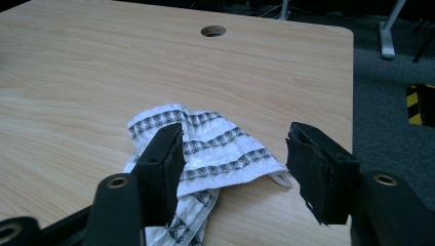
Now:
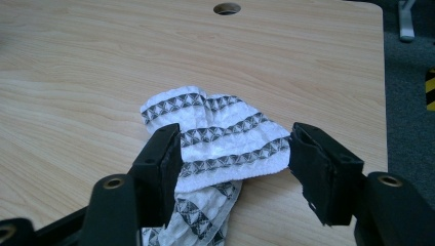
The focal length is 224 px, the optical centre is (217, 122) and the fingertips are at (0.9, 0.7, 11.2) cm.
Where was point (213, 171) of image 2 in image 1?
[192, 181]
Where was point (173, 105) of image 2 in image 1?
[158, 120]
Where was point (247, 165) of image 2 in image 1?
[223, 175]
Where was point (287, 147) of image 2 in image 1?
[260, 158]
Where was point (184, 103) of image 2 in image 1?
[167, 119]
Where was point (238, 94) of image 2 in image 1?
[219, 111]
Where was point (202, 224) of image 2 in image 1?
[180, 229]
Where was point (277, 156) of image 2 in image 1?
[250, 167]
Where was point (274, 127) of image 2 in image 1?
[249, 141]
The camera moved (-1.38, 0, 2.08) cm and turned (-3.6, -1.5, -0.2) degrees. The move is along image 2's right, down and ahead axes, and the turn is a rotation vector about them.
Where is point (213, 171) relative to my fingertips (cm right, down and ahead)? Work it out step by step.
In image 1: (192, 181)
Lens distortion: small
Corrected for the turn = (192, 181) rotated by (3.6, 1.5, 0.2) degrees = (198, 166)
Disparity in x = 198 - 213 = -15 px
Pixels from centre = 198 - 217 = -19 px
Depth = (focal length · move right - pixels from centre · move ahead) / disparity = (224 · (-1.38) - (-19) · 2.08) / (-15) = (-309.12 - (-39.52)) / (-15) = -269.6 / (-15) = 18.0 cm
Right of the camera = (x - centre x) · depth / focal length = (213 - 217) · 18.0 / 224 = -0.3 cm
Down from the camera = (y - centre y) · depth / focal length = (171 - 122) · 18.0 / 224 = 3.9 cm
Offset = (right, down, depth) - fingertips = (-0.3, 3.9, 18.0) - (0.9, 0.7, 11.2) = (-1.2, 3.2, 6.8) cm
Between the fingers? no
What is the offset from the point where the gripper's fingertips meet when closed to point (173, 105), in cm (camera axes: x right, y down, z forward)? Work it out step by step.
In image 1: (158, 120)
Lens distortion: small
Corrected for the turn = (158, 120) rotated by (3.6, 1.5, 0.2) degrees = (164, 106)
Disparity in x = 164 - 173 = -9 px, too small to triangulate
Depth ≈ 20.7 cm
Right of the camera = (x - centre x) · depth / focal length = (173 - 217) · 20.7 / 224 = -4.1 cm
Down from the camera = (y - centre y) · depth / focal length = (105 - 122) · 20.7 / 224 = -1.6 cm
Offset = (right, down, depth) - fingertips = (-4.1, -1.6, 20.7) - (0.9, 0.7, 11.2) = (-5.0, -2.3, 9.5) cm
Between the fingers? no
